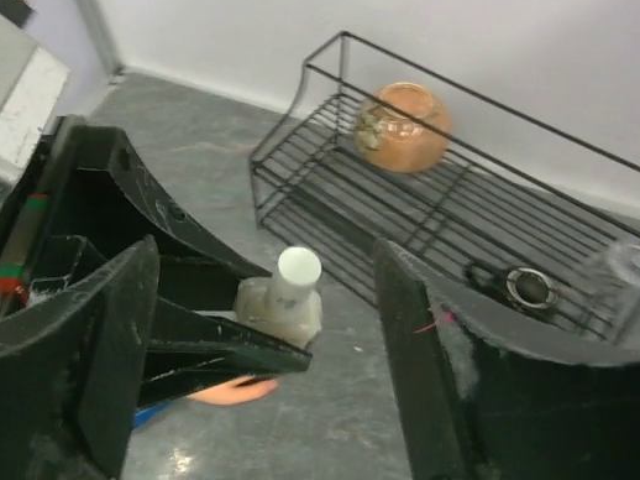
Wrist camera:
object width the bottle at column 278, row 306 ... 31 mm
the brown jar at column 393, row 142 ↔ the bottle at column 278, row 306 distance ... 444 mm
the bottle at column 278, row 306 compared to the brown jar, nearer ... The bottle
